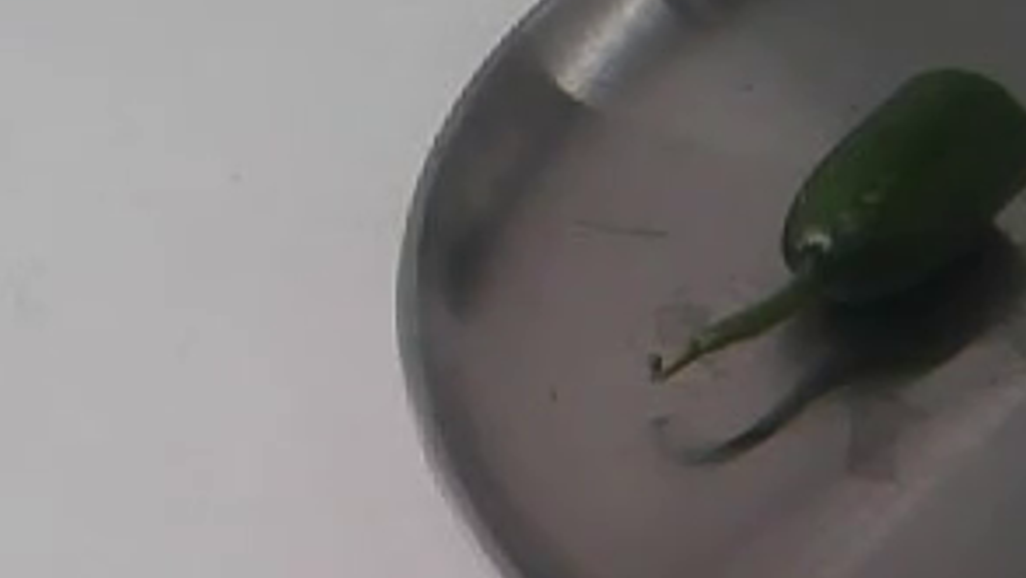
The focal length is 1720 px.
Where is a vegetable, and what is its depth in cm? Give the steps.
Position in the image: (915, 183)
Endpoints: (795, 198), (894, 297)
Size in pixels = √((894 − 795)² + (297 − 198)²) = 140 px
Real size ≈ 2.4 cm
Depth = focal length × real size ÷ size in pixels = 1720 × 2.4 ÷ 140 = 29.5 cm
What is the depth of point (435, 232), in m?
0.315
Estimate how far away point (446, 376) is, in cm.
29.4
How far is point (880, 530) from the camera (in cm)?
26.7
